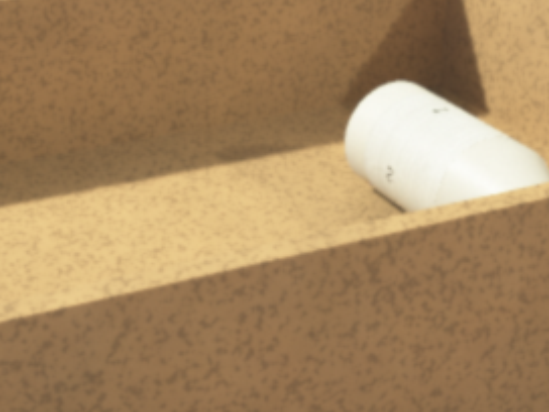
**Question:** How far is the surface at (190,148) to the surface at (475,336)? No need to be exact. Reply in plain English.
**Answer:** My estimate is 9 inches.

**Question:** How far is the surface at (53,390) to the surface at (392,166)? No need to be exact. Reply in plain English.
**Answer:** My estimate is 9 inches.

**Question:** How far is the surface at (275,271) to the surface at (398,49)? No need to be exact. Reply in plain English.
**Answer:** My estimate is 13 inches.

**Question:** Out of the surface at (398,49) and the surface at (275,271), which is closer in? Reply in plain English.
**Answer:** Going with the surface at (275,271).

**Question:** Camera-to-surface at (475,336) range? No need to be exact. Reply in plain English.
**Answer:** Roughly 15 inches from the viewpoint.

